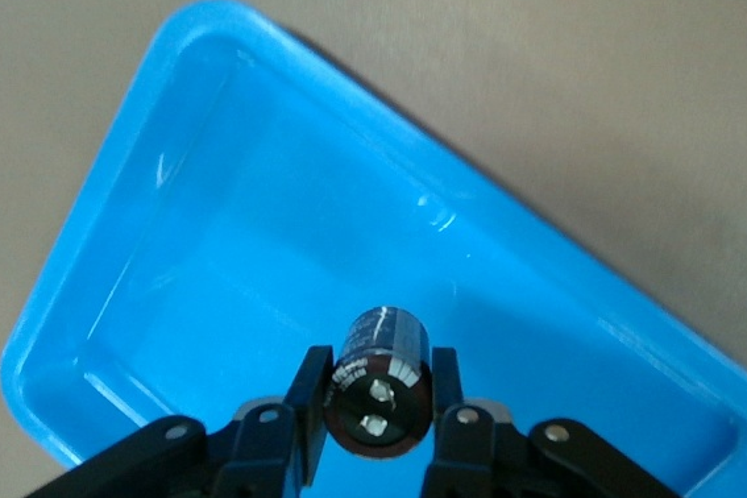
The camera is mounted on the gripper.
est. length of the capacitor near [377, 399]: 4.6 cm.
